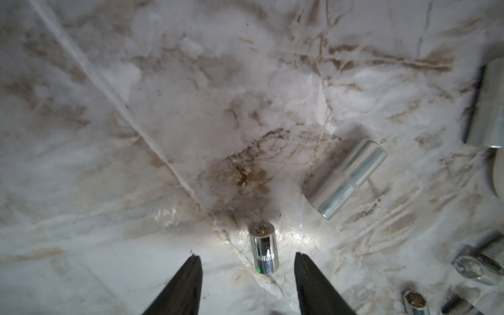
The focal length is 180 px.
[request] Width of the small chrome socket located at (263, 250) please.
[reply] 1.5 cm.
[request] Find the depth of the long socket located at (346, 178).
[reply] 10.0 cm.
[request] Let me know the depth of the small chrome socket located at (263, 250).
[reply] 10.4 cm.
[request] How far into the scene is the marble desktop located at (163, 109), counting from the camera?
[reply] 9.5 cm.
